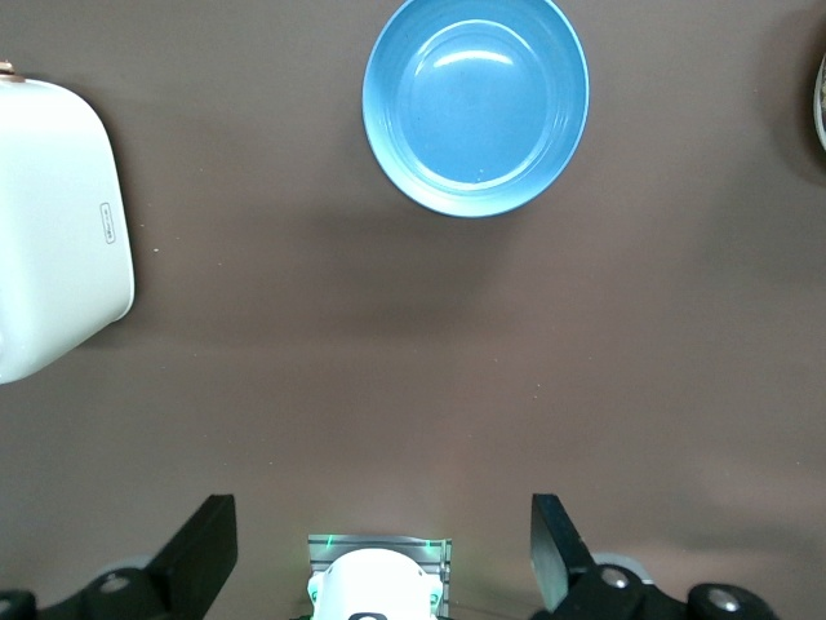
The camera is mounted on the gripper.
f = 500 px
Question: Tool tip moves 0.2 m along its heading. Still short of the blue plate @ (476, 105) afterwards? Answer in JSON.
Answer: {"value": true}

Question: lateral delta fingertips to the white toaster @ (52, 220)
(in m) Roughly is fine. Answer in JSON. Use signs: + is right.
Answer: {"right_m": -0.28}

Question: Test item: indicate whether the blue plate @ (476, 105) is located left or right of the gripper. Answer in JSON.
Answer: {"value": "right"}

Question: In the robot's wrist image, does the tool tip move up or down to aim at the blue plate @ (476, 105)? Answer in JSON.
Answer: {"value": "up"}

